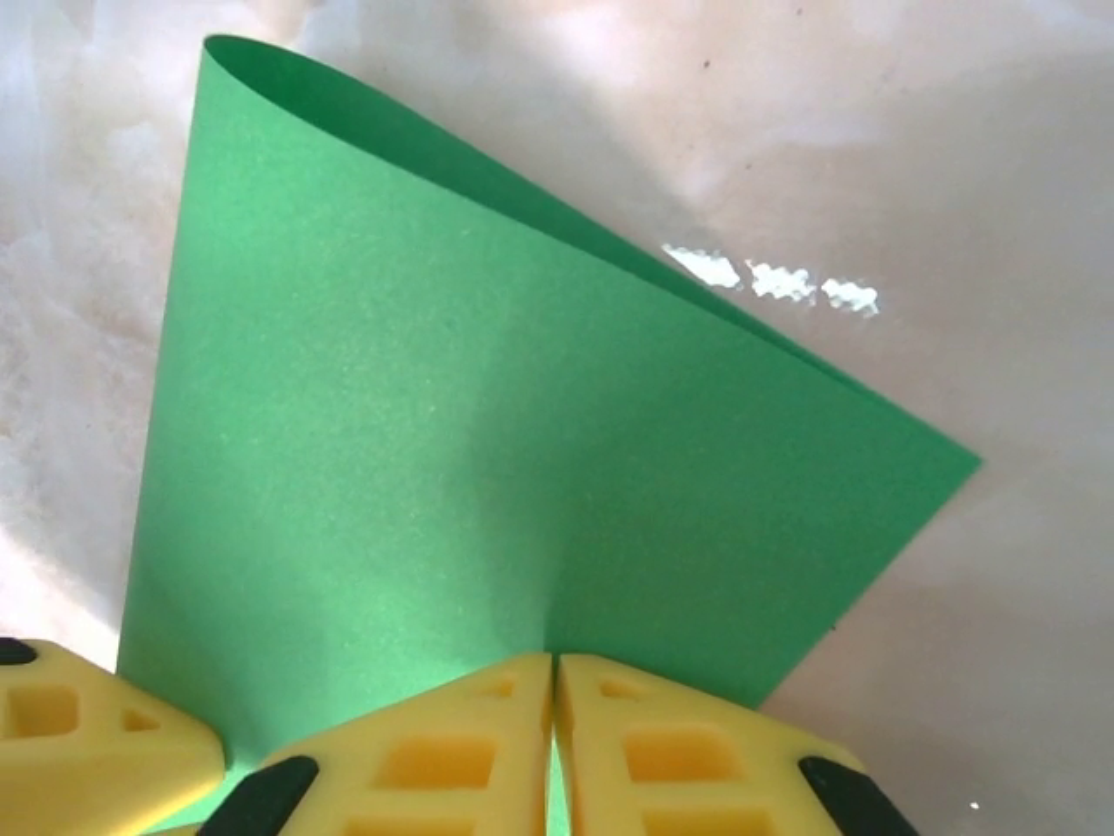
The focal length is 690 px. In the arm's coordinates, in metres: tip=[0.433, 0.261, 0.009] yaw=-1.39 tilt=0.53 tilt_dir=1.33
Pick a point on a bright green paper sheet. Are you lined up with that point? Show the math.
Bright green paper sheet: pixel (462, 436)
Spot straight below the gripper: (563, 683)
Offset right in the picture ≈ -0.009 m
Offset up in the picture ≈ 0.036 m
Picture right, in the arm's axes = (cos(yaw), sin(yaw)) = (cos(-1.39), sin(-1.39)) = (0.180, -0.984)
Picture up, in the arm's axes = (-sin(yaw), cos(yaw)) = (0.984, 0.180)
Move = offset right * picture right + offset up * picture up = -0.009 * (0.180, -0.984) + 0.036 * (0.984, 0.180) = (0.034, 0.015) m
New position = tip + move = (0.433, 0.261) + (0.034, 0.015) = (0.467, 0.276) m
Distance to move = sqrt(0.034^2 + 0.015^2) = 0.037 m
Lined up (within 0.02 m)? 0.037 >= 0.02, so no
